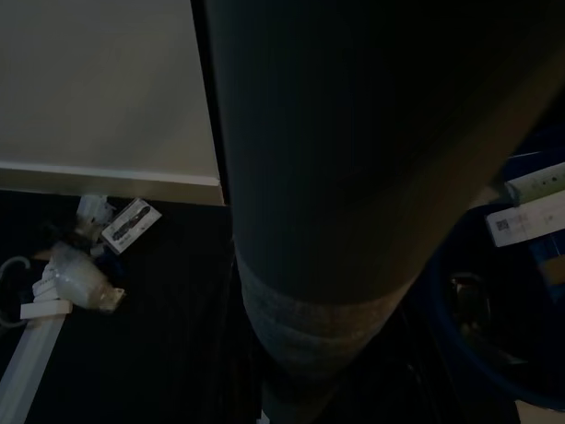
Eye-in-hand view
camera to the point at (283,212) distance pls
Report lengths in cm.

~4.7 centimetres

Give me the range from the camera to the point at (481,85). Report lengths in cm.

~3.7 centimetres

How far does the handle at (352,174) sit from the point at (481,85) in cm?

~1.5 centimetres

